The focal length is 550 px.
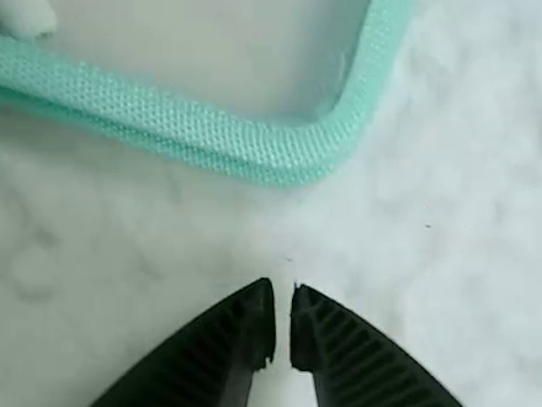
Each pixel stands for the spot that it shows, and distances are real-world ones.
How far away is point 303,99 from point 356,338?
0.263 feet

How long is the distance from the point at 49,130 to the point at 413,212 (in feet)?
0.358

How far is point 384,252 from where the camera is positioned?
16.8cm

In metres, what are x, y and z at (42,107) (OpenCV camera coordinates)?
(-0.064, -0.026, 0.166)

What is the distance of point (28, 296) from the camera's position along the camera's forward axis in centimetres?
16.0

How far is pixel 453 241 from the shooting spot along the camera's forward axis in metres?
0.170

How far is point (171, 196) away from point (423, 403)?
9.7 centimetres

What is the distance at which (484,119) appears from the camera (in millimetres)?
177

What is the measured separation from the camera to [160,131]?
151 millimetres

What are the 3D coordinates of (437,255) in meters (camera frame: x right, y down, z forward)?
(0.052, 0.016, 0.169)

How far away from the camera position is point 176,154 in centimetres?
16.2

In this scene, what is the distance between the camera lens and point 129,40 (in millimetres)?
168

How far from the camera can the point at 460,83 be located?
0.583ft

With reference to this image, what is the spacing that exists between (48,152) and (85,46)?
0.032 m

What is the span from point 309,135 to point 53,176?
0.073m

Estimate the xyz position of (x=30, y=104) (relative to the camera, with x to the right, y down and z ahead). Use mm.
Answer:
(-67, -28, 166)

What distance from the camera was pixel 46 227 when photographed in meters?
0.163

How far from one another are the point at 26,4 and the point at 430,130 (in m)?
0.121
